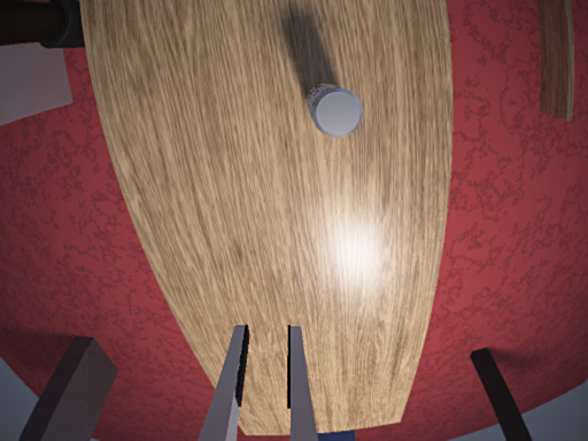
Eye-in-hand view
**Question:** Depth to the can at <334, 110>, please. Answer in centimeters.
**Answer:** About 29.1 cm.

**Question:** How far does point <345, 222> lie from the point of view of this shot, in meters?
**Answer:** 0.502 m.

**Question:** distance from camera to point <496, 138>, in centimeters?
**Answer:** The camera is 129.1 cm from point <496, 138>.

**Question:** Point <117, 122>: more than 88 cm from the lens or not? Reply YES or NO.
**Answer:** NO

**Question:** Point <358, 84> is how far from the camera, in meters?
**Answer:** I'd estimate 0.398 m.

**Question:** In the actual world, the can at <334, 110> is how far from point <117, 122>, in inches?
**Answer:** roughly 13.9 in

